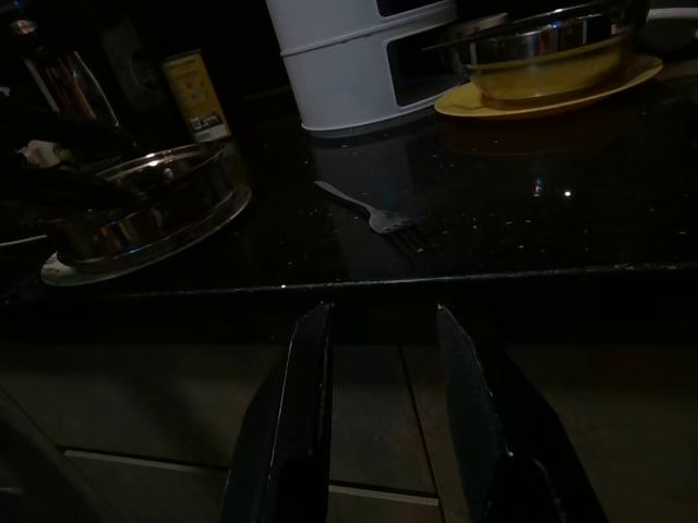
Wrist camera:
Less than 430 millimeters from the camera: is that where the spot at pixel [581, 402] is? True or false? true
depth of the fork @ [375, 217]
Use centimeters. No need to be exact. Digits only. 31
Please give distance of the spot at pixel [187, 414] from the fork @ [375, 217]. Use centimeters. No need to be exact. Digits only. 28
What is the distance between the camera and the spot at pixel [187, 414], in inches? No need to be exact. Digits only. 17
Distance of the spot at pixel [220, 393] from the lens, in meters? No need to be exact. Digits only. 0.39
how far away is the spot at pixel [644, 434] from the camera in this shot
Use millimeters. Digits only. 267
